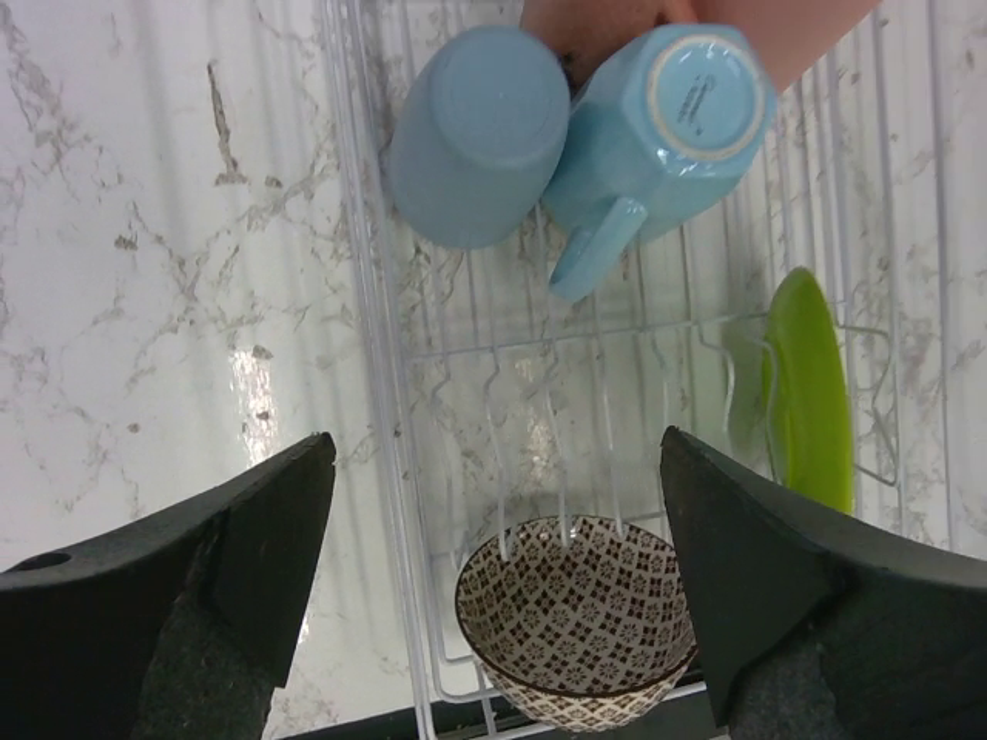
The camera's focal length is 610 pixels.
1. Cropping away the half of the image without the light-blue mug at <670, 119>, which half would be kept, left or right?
Right
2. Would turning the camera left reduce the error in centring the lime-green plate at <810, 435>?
No
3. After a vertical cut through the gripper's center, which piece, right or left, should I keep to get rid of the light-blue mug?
Left
